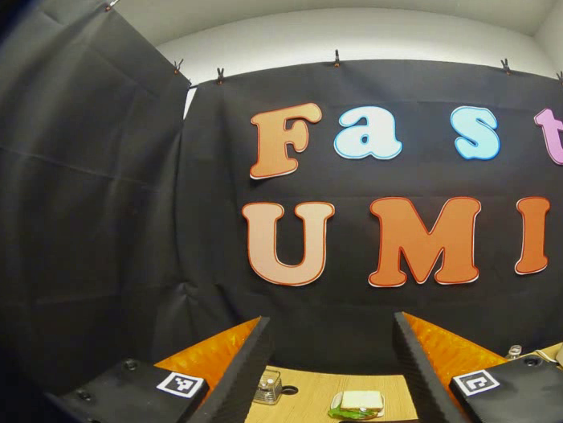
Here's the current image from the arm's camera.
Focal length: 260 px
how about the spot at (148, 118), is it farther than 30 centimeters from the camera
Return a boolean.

True

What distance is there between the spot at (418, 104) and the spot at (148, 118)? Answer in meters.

0.915 meters.

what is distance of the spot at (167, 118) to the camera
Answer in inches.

34.5 inches.

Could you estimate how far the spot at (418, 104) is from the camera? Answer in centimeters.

66.5 centimeters.

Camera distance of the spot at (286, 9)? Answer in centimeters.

146.6 centimeters.

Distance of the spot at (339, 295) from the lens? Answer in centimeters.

70.7 centimeters.

